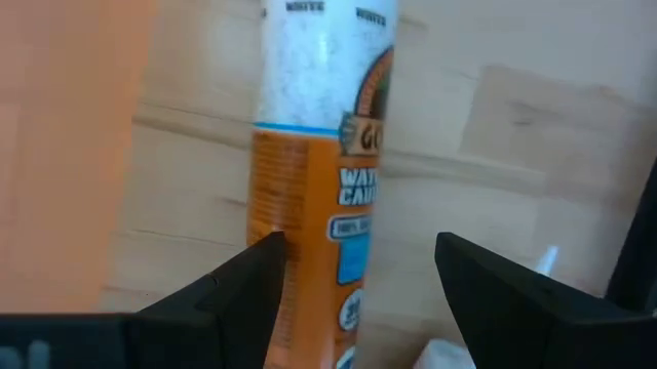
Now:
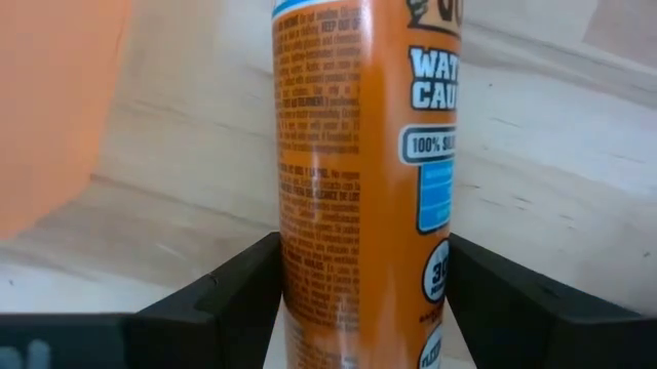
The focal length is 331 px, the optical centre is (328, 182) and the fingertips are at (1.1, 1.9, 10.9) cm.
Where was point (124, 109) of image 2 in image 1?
[126, 236]
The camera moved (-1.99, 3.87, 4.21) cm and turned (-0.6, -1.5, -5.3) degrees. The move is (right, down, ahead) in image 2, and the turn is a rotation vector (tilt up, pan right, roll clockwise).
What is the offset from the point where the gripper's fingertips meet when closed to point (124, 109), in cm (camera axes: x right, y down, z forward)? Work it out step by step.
Same point in image 1: (126, 236)
Lens distortion: small
Corrected for the turn = (126, 236) rotated by (0.6, 1.5, 5.3) degrees = (134, 213)
Disparity in y = 213 − 109 = 104 px
Pixels from centre = 213 − 182 = 31 px
Depth = (focal length × move down − pixels from centre × move ahead) / disparity = (331 × 3.87 − 31 × 4.21) / 104 = (1280.97 − 130.51) / 104 = 1150.46 / 104 = 11.1 cm
Right of the camera = (x − centre x) × depth / focal length = (124 − 328) × 11.1 / 331 = -6.8 cm
Down from the camera = (y − centre y) × depth / focal length = (109 − 182) × 11.1 / 331 = -2.4 cm
Offset = (right, down, depth) − fingertips = (-6.8, -2.4, 11.1) − (1.1, 1.9, 10.9) = (-7.9, -4.3, 0.2) cm
Between the fingers? no
